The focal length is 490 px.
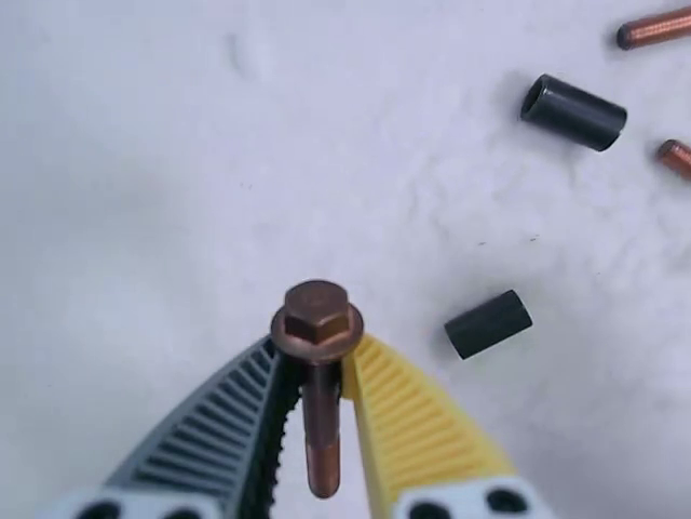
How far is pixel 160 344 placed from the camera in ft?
0.758

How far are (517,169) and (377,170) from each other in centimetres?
5.9

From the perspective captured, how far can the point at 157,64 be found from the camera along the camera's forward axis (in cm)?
20.1

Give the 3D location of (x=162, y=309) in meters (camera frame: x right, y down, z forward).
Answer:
(-0.085, 0.023, 0.227)

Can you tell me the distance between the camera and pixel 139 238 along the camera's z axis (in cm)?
21.9

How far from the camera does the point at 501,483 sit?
0.256 feet

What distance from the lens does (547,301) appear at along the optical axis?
219 mm

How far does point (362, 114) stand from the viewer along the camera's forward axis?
20.3cm

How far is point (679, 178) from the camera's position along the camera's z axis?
0.669ft

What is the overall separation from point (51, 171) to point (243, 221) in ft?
0.282

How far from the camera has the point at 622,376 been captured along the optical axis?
226 millimetres

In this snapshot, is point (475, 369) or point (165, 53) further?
point (475, 369)

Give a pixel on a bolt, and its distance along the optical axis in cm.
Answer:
[316, 322], 10.4 cm

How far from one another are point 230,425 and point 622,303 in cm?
19.3

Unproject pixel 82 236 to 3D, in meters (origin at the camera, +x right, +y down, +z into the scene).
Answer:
(-0.118, -0.011, 0.220)

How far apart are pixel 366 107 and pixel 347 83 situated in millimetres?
12

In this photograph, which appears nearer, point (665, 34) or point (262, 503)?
point (262, 503)

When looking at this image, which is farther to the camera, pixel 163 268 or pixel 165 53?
pixel 163 268
